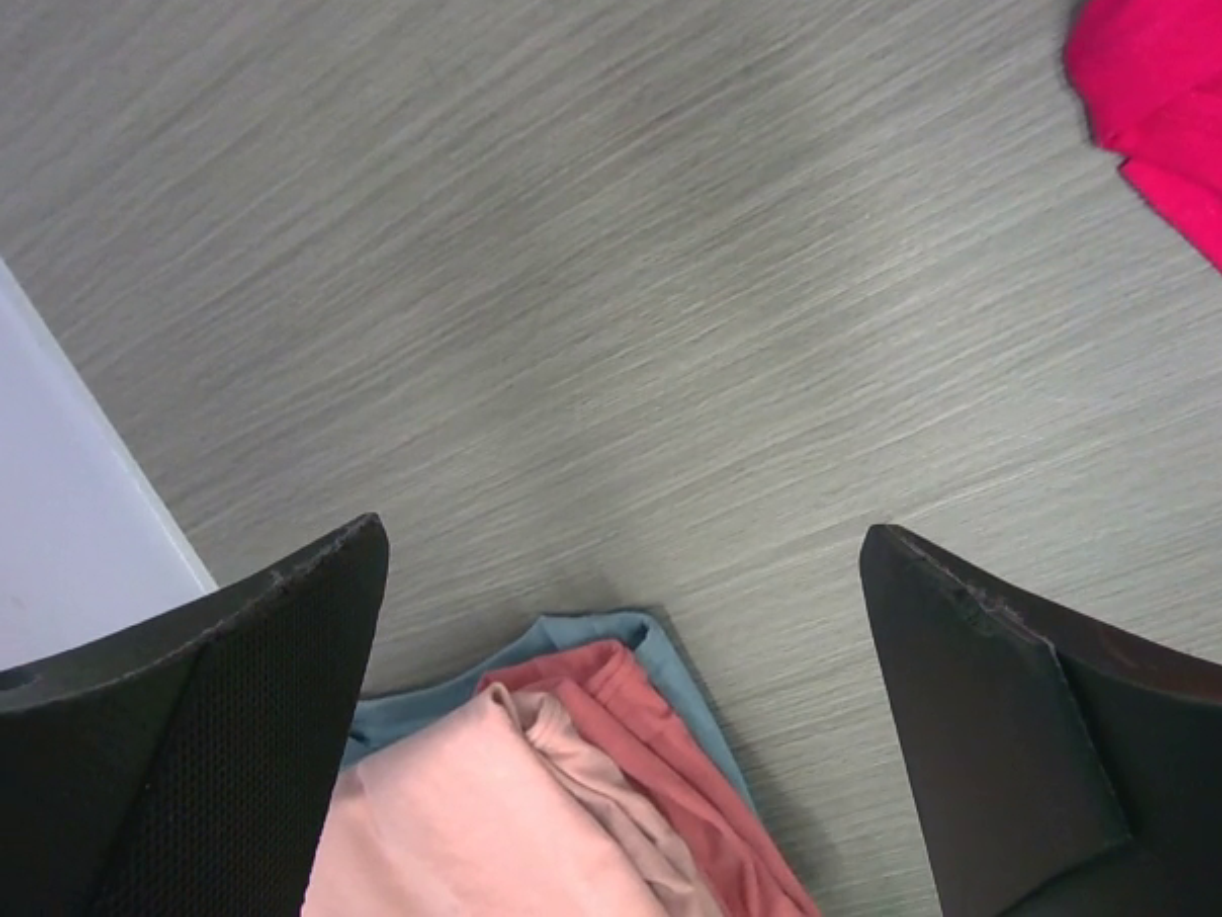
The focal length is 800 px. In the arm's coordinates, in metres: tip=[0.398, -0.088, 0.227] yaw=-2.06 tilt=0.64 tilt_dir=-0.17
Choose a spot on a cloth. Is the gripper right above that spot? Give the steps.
Cloth: pixel (1180, 55)
Where the gripper would land: (745, 350)
Error right in the image ≈ 0.145 m
Error up in the image ≈ 0.109 m
Image right, in the arm's axes = (cos(yaw), sin(yaw)) = (cos(-2.06), sin(-2.06)) = (-0.470, -0.883)
Image up, in the arm's axes = (-sin(yaw), cos(yaw)) = (0.883, -0.470)
Move = error right × image right + error up × image up = 0.145 × (-0.470, -0.883) + 0.109 × (0.883, -0.470) = (0.028, -0.179) m
Target = tip + move = (0.398, -0.088) + (0.028, -0.179) = (0.426, -0.267) m
Distance to move = √(0.028² + (-0.179)²) = 0.181 m
Lined up (within 0.02 m)? 0.181 ≥ 0.02, so no
